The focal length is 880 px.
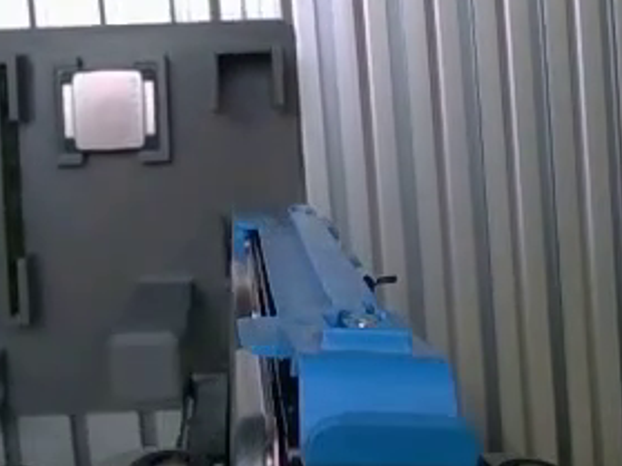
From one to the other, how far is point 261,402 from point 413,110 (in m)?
0.391

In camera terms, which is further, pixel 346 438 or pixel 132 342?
pixel 132 342

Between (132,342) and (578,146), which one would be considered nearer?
(132,342)

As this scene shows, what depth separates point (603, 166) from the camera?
1.670 ft

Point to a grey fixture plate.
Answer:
[112, 253]

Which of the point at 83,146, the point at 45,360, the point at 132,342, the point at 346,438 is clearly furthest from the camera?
the point at 45,360

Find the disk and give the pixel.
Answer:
(313, 282)

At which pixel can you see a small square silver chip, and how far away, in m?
(117, 110), 0.457 m

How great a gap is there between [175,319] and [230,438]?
28.2 centimetres

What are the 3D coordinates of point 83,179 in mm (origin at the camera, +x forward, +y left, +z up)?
(473, 126, 29)

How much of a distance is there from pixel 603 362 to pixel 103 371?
286 mm

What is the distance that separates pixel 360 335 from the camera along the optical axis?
116 millimetres

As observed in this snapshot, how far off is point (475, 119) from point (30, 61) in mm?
251

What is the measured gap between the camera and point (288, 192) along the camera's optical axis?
48.5 cm

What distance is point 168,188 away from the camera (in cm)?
47.9

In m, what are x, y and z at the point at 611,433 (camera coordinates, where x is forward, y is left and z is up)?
(0.535, -0.173, -0.114)

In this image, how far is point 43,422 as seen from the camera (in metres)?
0.500

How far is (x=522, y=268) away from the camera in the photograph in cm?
51.4

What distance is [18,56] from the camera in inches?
17.97

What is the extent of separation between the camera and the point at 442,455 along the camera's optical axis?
103 millimetres
